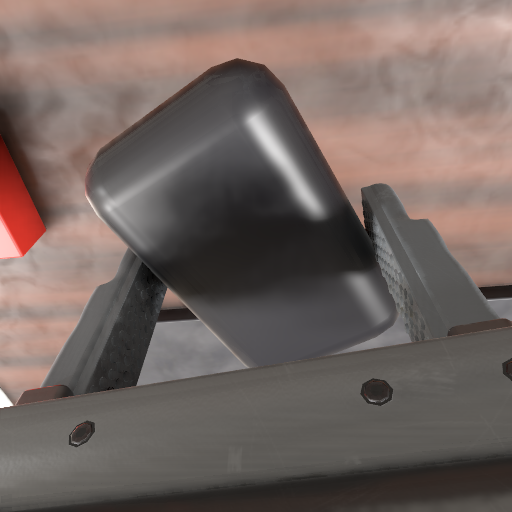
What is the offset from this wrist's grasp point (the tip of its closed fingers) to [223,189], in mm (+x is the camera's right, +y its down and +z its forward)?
(-11, -10, -43)

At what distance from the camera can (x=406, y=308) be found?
101mm

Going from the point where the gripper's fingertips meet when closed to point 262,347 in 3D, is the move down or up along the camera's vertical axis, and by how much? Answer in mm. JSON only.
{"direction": "down", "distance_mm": 44}

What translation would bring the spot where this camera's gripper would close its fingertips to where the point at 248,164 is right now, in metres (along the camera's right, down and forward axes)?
(-0.003, -0.016, -0.047)

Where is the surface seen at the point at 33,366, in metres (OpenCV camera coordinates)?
(-0.243, 0.121, 0.425)

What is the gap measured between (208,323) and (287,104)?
81 millimetres

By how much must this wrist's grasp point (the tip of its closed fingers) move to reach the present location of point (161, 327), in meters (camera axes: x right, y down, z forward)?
(-0.089, 0.076, 0.208)

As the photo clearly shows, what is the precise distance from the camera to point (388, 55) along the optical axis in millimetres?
247

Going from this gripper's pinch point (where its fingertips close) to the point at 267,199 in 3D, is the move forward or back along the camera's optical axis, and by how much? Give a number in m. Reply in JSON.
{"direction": "back", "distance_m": 0.041}

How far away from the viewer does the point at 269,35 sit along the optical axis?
0.794ft

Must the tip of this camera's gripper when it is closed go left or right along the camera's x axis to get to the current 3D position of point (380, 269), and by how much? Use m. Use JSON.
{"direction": "right", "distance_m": 0.042}

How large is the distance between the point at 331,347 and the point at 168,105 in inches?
4.01

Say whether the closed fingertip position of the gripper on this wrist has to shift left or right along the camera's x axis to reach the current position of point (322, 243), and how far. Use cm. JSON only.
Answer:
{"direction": "right", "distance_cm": 1.9}

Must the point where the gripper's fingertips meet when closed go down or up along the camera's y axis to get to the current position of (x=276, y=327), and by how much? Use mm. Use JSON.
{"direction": "down", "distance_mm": 35}

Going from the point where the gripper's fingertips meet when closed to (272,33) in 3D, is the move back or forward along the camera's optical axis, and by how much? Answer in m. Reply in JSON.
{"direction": "forward", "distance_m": 0.087}

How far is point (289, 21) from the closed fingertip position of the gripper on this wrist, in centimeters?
15.9

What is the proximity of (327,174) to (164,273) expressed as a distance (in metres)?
0.06

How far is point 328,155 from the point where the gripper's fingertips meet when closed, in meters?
0.15

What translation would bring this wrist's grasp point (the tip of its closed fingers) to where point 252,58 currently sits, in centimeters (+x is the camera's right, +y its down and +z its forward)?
(-0.4, -11.7, 9.5)

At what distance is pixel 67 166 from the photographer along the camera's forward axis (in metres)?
0.29
